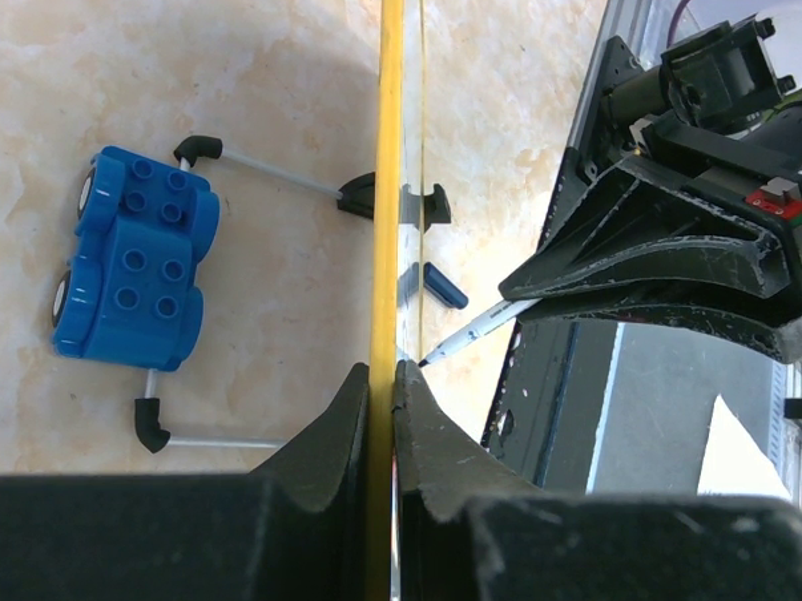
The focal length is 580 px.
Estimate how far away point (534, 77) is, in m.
0.51
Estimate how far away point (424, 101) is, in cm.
41.6
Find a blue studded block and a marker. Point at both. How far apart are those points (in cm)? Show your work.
Blue studded block: at (128, 295), depth: about 23.3 cm
Marker: at (500, 314), depth: about 28.0 cm
Gap across the image: about 16.1 cm
Depth gap = 28.0 - 23.3 = 4.7 cm
Total distance = sqrt(gap across the image^2 + depth gap^2) = sqrt(16.1^2 + 4.7^2) = 16.8 cm
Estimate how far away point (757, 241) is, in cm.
18.3
